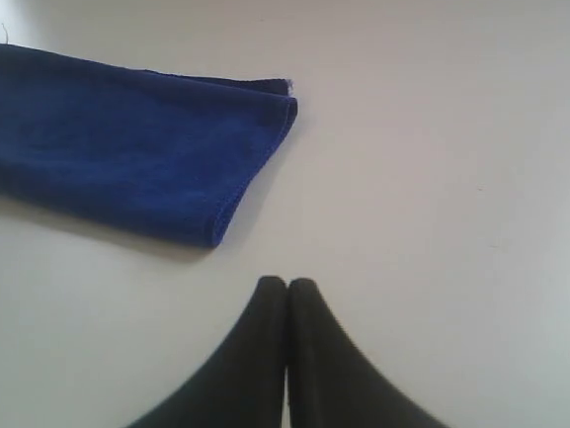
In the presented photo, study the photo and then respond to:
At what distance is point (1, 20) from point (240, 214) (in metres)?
0.45

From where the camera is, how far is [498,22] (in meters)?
0.49

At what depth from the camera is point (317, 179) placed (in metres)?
0.34

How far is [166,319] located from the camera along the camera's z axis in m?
0.27

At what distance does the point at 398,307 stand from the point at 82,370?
6.62 inches

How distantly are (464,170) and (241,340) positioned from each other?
29.1cm

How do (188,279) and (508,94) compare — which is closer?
(188,279)

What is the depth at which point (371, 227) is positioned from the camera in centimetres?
30.9

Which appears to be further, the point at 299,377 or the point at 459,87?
the point at 459,87

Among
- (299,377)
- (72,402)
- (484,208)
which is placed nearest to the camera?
(299,377)

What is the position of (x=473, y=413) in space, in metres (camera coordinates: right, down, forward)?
(0.086, 0.090, 0.228)

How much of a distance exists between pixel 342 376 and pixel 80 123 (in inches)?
14.63

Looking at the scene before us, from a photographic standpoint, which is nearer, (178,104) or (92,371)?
(92,371)

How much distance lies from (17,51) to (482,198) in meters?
0.44

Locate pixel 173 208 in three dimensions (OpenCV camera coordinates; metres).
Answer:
(-0.070, -0.004, 0.307)

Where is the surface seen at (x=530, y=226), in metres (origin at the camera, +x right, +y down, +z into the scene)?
(0.151, 0.008, 0.302)

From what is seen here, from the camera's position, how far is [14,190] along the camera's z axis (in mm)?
347

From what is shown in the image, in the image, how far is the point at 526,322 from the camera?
25.8 centimetres

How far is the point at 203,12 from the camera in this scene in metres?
0.55

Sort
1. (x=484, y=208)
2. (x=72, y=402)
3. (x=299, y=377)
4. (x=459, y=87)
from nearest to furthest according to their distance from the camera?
1. (x=299, y=377)
2. (x=72, y=402)
3. (x=484, y=208)
4. (x=459, y=87)

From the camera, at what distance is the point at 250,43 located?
1.607ft

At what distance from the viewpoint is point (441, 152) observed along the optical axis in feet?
1.16

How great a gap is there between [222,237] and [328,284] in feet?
0.24
